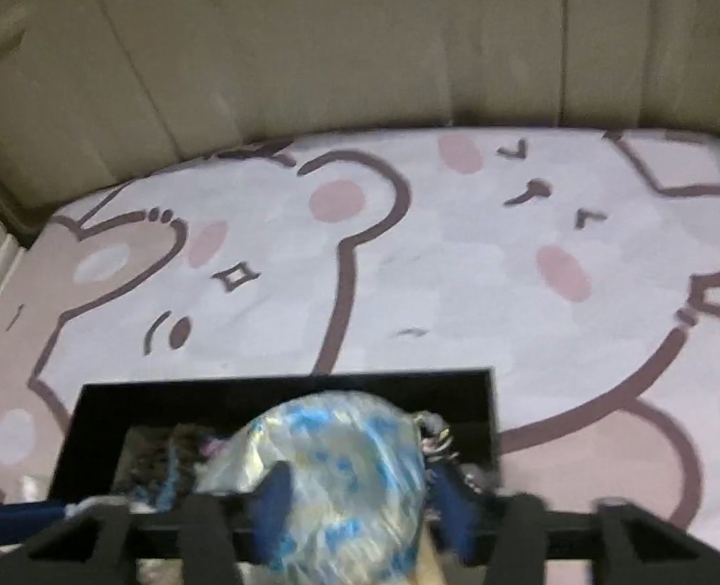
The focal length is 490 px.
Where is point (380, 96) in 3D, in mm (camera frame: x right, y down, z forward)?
(16, -159, 378)

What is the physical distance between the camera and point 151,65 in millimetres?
362

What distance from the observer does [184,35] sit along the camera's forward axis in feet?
1.114

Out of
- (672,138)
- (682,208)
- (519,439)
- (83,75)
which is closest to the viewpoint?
(519,439)

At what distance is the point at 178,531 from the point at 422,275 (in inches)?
9.56

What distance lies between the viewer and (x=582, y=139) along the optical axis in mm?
349

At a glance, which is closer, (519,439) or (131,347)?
(519,439)

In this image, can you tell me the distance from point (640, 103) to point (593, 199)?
11.5 centimetres

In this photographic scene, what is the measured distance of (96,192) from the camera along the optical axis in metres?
0.468

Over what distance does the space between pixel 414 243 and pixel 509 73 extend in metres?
0.161

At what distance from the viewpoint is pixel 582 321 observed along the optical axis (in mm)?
258

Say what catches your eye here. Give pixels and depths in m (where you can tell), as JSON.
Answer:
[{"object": "box", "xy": [285, 397]}, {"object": "blue-flowered silk pouch", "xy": [330, 486], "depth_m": 0.116}]

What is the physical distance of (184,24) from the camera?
13.05 inches

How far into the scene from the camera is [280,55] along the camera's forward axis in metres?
0.354

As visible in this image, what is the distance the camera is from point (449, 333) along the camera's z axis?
27.0 cm

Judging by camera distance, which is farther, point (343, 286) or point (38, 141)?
point (38, 141)

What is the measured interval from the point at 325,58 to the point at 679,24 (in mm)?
275

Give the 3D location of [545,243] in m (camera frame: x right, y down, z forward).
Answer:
(0.118, -0.033, 0.299)
